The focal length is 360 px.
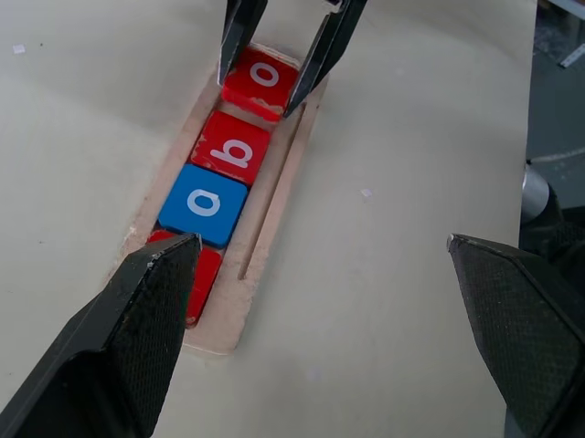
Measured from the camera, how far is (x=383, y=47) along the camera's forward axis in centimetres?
23.4

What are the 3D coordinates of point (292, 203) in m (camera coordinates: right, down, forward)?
(0.000, -0.009, 0.180)

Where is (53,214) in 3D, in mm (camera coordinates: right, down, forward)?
(-101, -3, 151)

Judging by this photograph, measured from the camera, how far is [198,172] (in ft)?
0.541

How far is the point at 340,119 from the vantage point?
20.5 cm

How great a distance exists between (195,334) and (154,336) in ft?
0.257

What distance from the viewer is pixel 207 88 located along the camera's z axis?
18.7 centimetres

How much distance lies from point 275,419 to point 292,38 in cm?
20.3

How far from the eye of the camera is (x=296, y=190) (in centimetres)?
18.3

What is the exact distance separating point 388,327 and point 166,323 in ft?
0.395

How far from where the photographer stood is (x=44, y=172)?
0.511ft

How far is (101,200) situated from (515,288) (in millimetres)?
157

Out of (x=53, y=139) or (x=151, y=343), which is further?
(x=53, y=139)

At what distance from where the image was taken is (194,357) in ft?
0.474

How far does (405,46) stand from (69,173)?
21.6 centimetres

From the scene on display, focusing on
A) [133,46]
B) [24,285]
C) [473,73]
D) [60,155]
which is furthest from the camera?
[473,73]

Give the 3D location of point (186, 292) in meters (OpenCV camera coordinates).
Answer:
(-0.027, 0.018, 0.092)

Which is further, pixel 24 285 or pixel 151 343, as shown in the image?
pixel 24 285

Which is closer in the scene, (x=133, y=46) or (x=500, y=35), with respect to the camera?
(x=133, y=46)

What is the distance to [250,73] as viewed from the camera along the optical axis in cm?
17.7

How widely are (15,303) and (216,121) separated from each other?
112 millimetres

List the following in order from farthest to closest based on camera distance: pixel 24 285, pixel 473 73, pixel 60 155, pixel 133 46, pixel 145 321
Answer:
pixel 473 73
pixel 133 46
pixel 60 155
pixel 24 285
pixel 145 321

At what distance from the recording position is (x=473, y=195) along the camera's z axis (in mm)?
211
